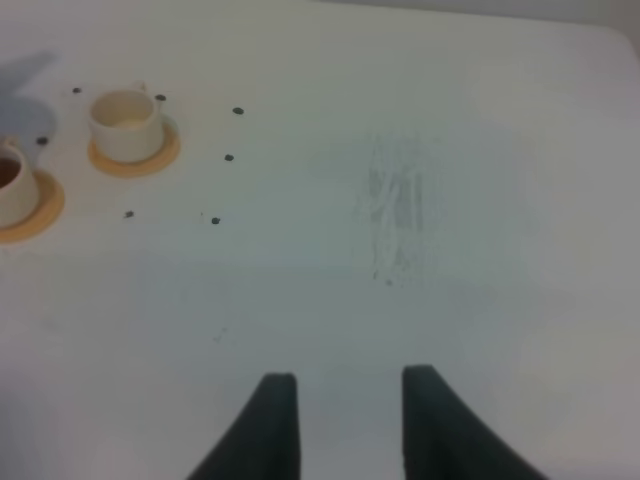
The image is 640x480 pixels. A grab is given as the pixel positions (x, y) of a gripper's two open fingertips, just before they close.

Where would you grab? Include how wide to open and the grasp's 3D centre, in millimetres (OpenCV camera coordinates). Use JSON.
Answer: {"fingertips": [[80, 147], [178, 129]], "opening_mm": 74, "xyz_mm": [-146, -82, 470]}

